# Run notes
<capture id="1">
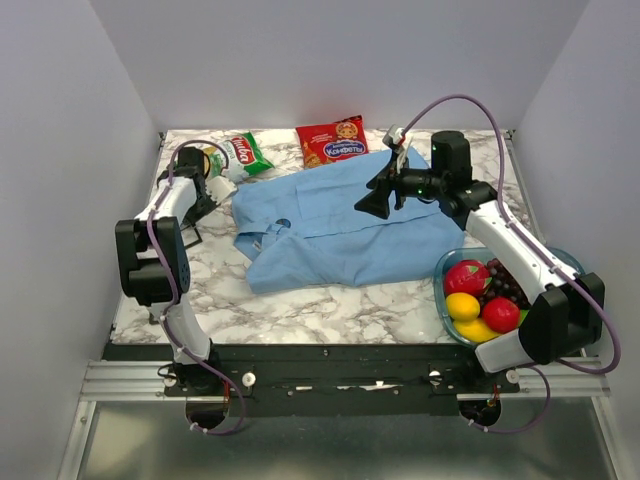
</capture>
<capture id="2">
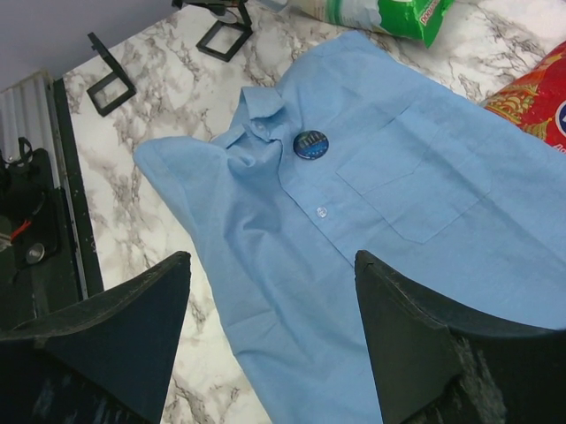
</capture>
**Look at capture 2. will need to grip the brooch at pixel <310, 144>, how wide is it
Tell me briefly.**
Close to 43 mm.

